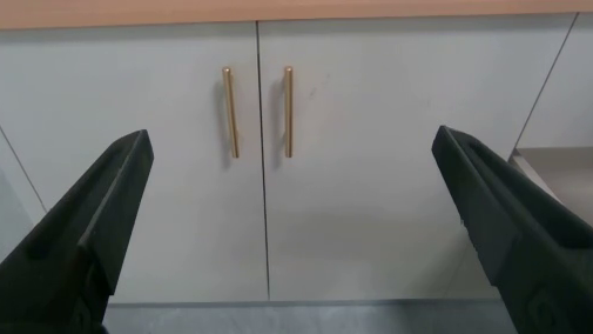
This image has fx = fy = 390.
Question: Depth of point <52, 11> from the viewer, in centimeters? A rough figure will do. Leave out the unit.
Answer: 44

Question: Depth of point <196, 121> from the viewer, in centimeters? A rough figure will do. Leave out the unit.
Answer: 56

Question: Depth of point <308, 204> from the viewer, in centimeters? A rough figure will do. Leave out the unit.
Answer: 69

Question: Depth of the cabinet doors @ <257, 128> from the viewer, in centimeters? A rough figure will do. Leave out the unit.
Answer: 58

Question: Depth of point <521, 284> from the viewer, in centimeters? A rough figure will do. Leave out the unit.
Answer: 9

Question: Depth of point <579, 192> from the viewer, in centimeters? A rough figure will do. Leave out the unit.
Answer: 72

